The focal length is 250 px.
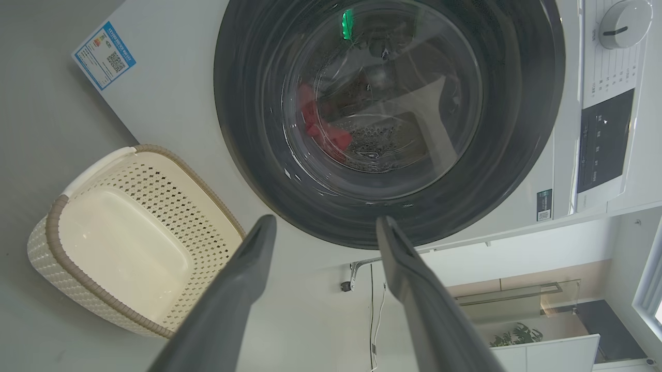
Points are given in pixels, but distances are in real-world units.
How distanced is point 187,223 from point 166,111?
202mm

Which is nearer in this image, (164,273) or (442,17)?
(442,17)

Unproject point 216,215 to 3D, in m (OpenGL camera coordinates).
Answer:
(-0.211, -0.061, -0.456)

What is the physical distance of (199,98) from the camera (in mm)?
372

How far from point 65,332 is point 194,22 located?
0.453m

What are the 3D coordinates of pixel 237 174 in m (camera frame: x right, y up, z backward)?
(-0.168, 0.014, -0.445)

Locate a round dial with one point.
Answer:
[620,23]

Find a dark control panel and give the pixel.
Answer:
(603, 139)

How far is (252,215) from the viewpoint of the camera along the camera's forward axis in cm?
49.7

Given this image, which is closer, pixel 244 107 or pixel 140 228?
pixel 244 107

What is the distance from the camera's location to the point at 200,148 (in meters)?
0.420

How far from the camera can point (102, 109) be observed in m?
0.396

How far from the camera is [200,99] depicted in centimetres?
37.3

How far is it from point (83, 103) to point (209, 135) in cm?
21.3

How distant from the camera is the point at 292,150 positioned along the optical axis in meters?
0.408

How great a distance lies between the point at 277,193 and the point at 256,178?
43 mm

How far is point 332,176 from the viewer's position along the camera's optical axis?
439 mm

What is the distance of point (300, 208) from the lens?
0.428 m
